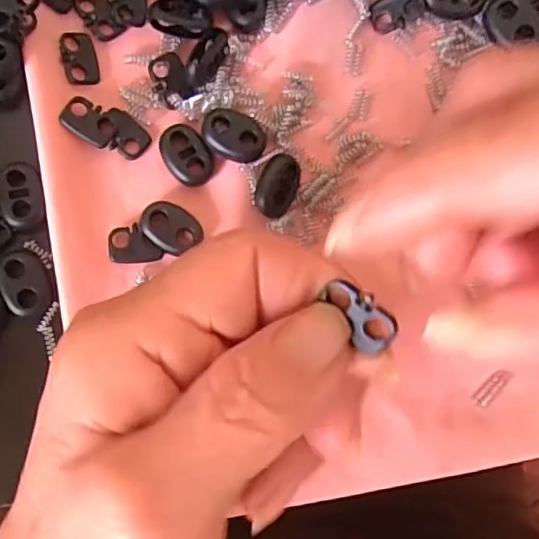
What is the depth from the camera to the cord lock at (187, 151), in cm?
19.2
